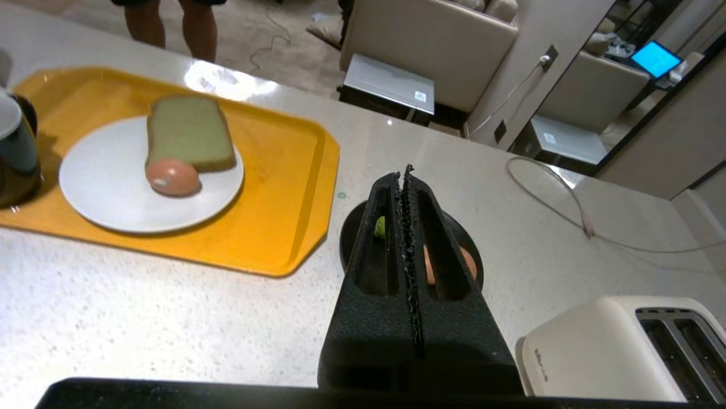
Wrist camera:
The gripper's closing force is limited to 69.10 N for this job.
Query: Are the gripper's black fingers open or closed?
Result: The gripper is closed, with its two fingers pressed together.
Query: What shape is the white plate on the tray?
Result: Round and flat
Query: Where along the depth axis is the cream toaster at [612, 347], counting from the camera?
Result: Estimated at 34.1 centimetres.
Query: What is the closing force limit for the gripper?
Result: The closing force limit is 69.10 N.
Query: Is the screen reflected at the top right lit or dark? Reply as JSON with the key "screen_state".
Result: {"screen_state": "lit"}
